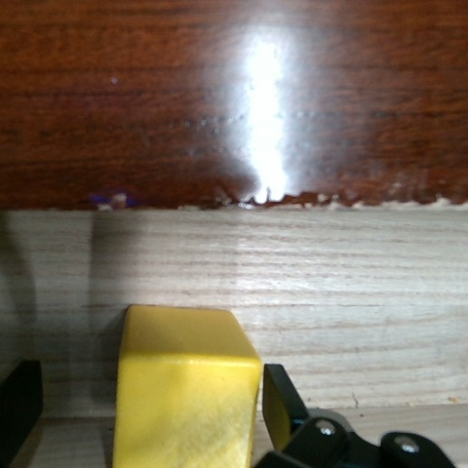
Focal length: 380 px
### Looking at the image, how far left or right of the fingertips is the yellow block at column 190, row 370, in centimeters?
1.4 centimeters to the right.

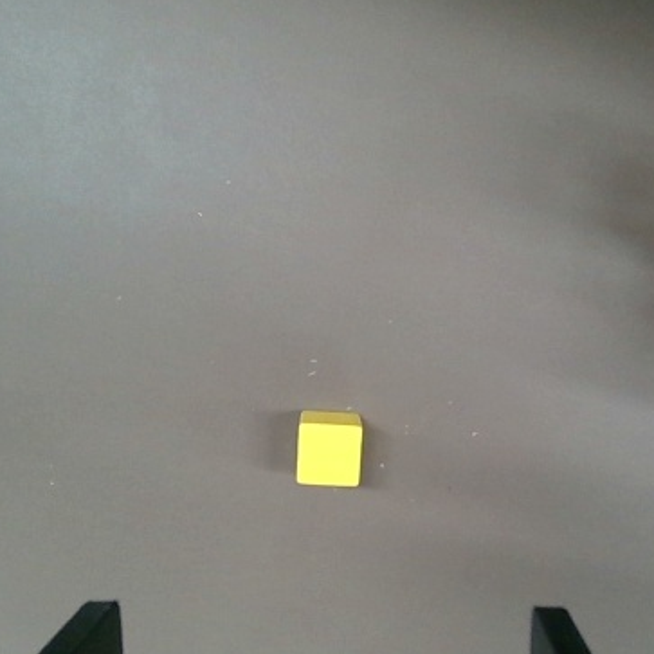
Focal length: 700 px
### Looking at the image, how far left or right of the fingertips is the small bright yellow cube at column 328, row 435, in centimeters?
2.5 centimeters to the left.

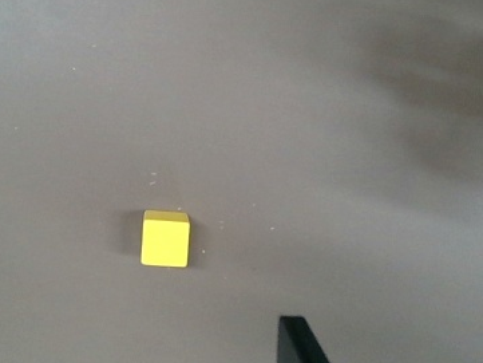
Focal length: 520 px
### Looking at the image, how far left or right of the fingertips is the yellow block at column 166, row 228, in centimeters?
1.6 centimeters to the right.

